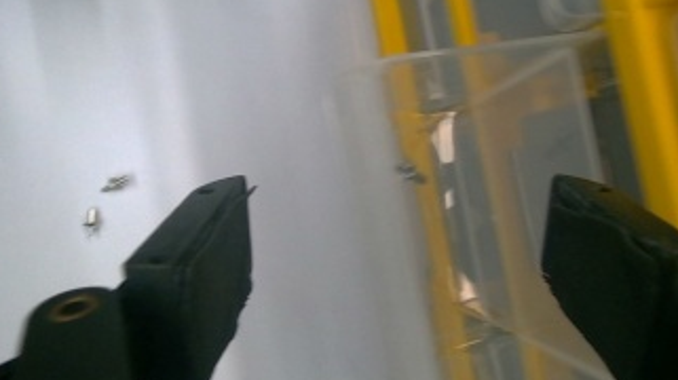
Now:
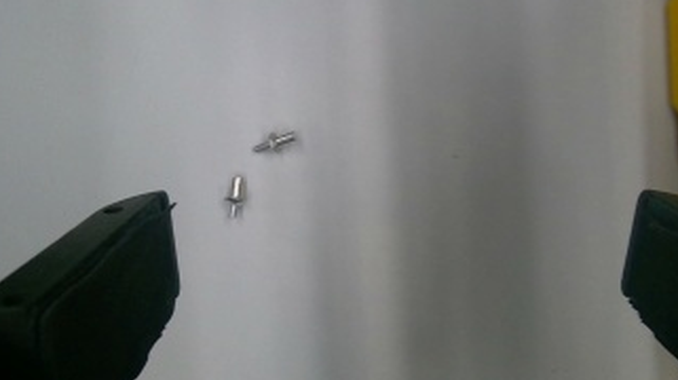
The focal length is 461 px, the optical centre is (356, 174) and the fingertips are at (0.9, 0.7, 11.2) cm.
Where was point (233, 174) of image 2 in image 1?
[88, 208]
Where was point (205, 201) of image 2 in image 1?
[71, 227]
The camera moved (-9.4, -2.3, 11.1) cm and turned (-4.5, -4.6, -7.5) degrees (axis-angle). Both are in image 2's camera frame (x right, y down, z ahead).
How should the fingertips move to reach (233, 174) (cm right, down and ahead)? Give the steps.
Same point in image 1: (88, 208)
Lens distortion: small
With the camera's turn undone = (88, 208) rotated by (4.5, 4.6, 7.5) degrees = (136, 140)
Disparity in x = 136 - 233 = -97 px
Pixels from centre = 136 - 356 = -220 px
Depth = (focal length * move right - pixels from centre * move ahead) / disparity = (461 * (-9.4) - (-220) * 11.1) / (-97) = (-4333.4 - (-2442)) / (-97) = -1891.4 / (-97) = 19.5 cm
Right of the camera = (x - centre x) * depth / focal length = (233 - 356) * 19.5 / 461 = -5.2 cm
Down from the camera = (y - centre y) * depth / focal length = (174 - 174) * 19.5 / 461 = 0.0 cm
Offset = (right, down, depth) - fingertips = (-5.2, 0.0, 19.5) - (0.9, 0.7, 11.2) = (-6.1, -0.7, 8.3) cm
Between the fingers? no
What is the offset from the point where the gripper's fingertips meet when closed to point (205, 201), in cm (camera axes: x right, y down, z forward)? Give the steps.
Same point in image 1: (71, 227)
Lens distortion: small
With the camera's turn undone = (71, 227) rotated by (4.5, 4.6, 7.5) degrees = (119, 156)
Disparity in x = 119 - 205 = -86 px
Pixels from centre = 119 - 356 = -237 px
Depth = (focal length * move right - pixels from centre * move ahead) / disparity = (461 * (-9.4) - (-237) * 11.1) / (-86) = (-4333.4 - (-2630.7)) / (-86) = -1702.7 / (-86) = 19.8 cm
Right of the camera = (x - centre x) * depth / focal length = (205 - 356) * 19.8 / 461 = -6.5 cm
Down from the camera = (y - centre y) * depth / focal length = (201 - 174) * 19.8 / 461 = 1.2 cm
Offset = (right, down, depth) - fingertips = (-6.5, 1.2, 19.8) - (0.9, 0.7, 11.2) = (-7.4, 0.5, 8.6) cm
Between the fingers? no
